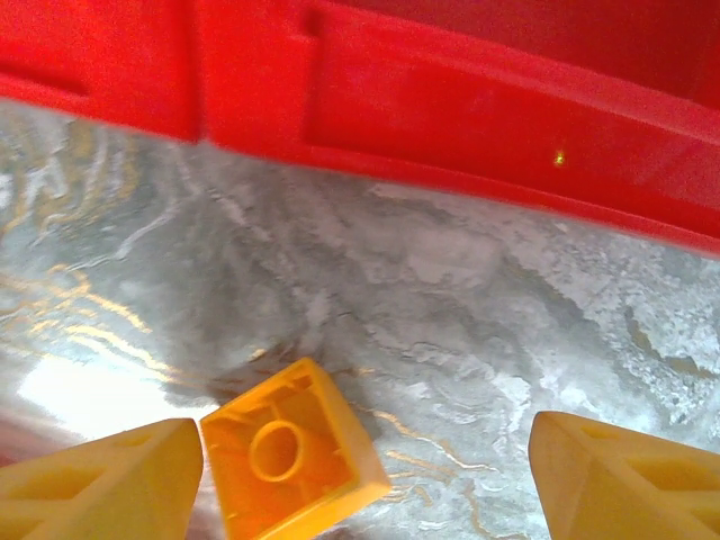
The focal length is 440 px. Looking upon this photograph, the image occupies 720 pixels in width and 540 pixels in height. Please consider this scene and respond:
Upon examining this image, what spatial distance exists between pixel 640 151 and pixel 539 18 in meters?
0.050

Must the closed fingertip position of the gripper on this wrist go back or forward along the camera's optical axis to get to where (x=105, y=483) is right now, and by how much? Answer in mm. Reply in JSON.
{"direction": "back", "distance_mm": 29}

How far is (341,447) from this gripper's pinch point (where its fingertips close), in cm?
0.7

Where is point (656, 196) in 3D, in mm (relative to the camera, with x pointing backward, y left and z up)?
(-79, -54, 14)

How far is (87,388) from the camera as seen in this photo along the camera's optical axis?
11.0cm

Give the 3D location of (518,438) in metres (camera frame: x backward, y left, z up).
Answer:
(-0.129, -0.046, -0.049)

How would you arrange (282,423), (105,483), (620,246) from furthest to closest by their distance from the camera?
(620,246) → (282,423) → (105,483)

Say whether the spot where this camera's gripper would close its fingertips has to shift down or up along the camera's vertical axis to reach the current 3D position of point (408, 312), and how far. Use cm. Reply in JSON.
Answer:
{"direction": "up", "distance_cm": 2.4}

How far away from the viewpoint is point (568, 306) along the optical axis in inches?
4.79

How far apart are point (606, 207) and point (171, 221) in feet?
0.308

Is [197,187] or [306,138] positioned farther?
[197,187]

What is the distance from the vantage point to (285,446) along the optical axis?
0.102 metres

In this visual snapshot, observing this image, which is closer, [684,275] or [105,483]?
[105,483]

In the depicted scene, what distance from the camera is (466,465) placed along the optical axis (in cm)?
12.8

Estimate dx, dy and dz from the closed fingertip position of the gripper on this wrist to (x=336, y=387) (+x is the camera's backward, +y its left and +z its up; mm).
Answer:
(-25, 8, 4)

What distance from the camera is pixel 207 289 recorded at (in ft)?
0.357

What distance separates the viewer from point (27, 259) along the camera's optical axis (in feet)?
0.336

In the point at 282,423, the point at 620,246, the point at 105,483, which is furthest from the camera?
the point at 620,246

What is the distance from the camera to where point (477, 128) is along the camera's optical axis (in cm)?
6.8

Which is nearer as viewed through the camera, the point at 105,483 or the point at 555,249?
the point at 105,483

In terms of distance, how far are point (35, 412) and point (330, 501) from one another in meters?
0.079

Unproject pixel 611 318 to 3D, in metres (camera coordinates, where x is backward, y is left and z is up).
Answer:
(-0.124, -0.071, -0.014)

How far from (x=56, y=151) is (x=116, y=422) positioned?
68 mm

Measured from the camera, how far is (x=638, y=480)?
2.47 inches

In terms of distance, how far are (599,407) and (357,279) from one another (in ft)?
0.273

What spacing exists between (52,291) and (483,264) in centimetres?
10.7

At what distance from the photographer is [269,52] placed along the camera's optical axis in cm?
5.7
